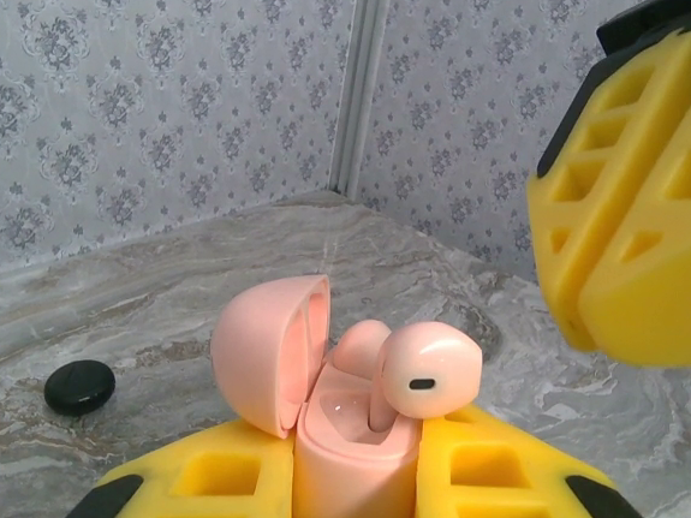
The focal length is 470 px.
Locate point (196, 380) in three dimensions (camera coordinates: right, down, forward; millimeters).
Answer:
(-131, 106, 411)

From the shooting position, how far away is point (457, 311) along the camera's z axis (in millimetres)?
583

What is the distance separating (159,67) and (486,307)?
0.50 meters

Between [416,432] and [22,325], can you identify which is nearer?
[416,432]

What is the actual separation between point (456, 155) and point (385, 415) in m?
0.76

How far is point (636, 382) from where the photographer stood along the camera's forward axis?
1.693 ft

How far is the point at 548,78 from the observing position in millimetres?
659

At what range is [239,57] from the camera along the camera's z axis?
63.3 cm

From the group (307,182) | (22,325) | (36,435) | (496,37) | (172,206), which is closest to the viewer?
(36,435)

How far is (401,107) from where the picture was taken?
82.5cm

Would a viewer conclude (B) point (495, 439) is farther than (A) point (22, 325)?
No

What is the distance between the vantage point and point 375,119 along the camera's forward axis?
2.846 feet

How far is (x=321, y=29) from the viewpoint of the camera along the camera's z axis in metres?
0.73

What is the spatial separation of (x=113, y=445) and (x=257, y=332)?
1.106 ft

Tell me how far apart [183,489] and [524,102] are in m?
0.74

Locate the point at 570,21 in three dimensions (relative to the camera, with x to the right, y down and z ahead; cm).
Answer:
(29.9, -31.6, 62.1)

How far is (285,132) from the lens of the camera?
76.7 centimetres
